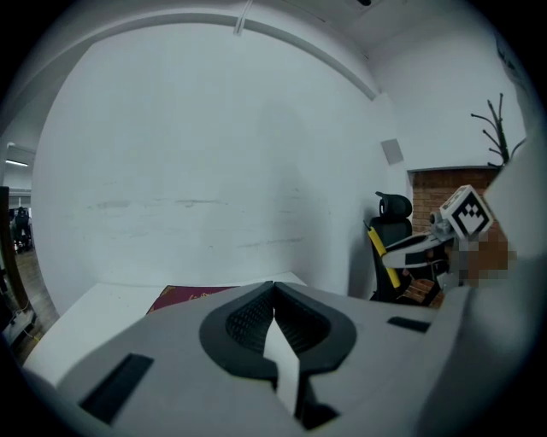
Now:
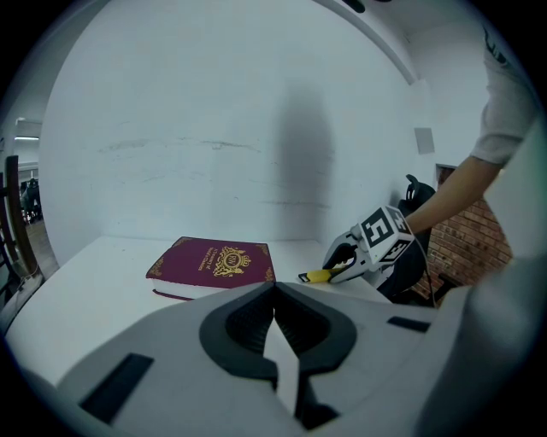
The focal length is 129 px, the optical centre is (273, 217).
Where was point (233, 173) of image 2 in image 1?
[206, 226]
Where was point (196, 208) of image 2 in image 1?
[177, 259]
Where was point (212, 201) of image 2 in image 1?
[190, 251]
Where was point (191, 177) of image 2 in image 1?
[170, 232]
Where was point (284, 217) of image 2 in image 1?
[257, 257]
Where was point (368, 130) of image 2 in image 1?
[330, 159]
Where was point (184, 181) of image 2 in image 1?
[164, 236]
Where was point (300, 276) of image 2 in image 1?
hidden
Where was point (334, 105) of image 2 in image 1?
[292, 145]
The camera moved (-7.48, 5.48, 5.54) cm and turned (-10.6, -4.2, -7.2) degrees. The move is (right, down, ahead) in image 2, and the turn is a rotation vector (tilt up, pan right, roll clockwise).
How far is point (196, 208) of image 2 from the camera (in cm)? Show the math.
In image 1: (177, 259)
Lens distortion: too large to triangulate
Depth by eye ≈ 34.4 cm
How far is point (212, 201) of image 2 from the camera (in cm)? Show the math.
In image 1: (190, 251)
Lens distortion: too large to triangulate
Depth by eye ≈ 35.3 cm
